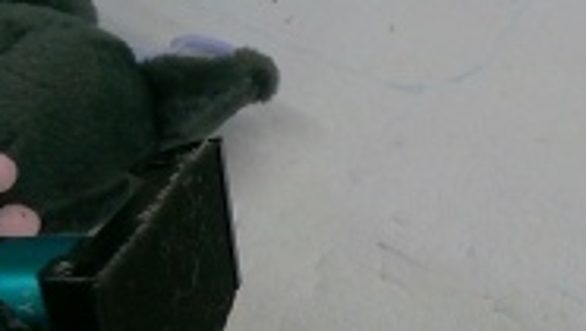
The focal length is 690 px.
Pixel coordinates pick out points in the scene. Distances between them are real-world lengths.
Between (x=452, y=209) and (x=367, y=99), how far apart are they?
0.183 feet

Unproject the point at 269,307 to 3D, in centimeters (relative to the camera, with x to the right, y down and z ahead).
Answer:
(-0.6, 3.8, 18.7)

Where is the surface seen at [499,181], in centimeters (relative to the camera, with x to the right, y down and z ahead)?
(6.7, 0.5, 21.4)

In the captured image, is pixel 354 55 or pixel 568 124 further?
pixel 354 55

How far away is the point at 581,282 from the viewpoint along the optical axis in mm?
186

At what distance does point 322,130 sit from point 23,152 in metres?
0.093

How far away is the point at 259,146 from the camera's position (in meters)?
0.228

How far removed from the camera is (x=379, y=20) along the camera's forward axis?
0.273 m

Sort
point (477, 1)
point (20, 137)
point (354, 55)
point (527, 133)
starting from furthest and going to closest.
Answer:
point (477, 1) > point (354, 55) > point (527, 133) > point (20, 137)

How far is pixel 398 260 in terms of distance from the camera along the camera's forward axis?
0.639 feet

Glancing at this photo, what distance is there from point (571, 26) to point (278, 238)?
0.156 metres

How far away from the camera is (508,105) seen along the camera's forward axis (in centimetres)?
23.9

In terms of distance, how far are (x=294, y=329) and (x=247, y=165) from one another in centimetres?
6.1

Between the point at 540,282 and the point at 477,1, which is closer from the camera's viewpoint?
the point at 540,282

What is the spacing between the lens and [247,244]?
202 millimetres

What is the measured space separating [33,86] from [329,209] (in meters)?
0.084

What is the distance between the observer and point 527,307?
182mm

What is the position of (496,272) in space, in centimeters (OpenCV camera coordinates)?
(5.9, 3.1, 19.0)

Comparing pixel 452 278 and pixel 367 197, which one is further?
pixel 367 197

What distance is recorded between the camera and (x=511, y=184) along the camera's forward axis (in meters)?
0.213

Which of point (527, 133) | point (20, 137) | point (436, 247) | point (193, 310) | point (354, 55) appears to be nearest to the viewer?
point (193, 310)

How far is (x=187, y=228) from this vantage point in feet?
0.315

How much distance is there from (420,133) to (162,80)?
84 mm
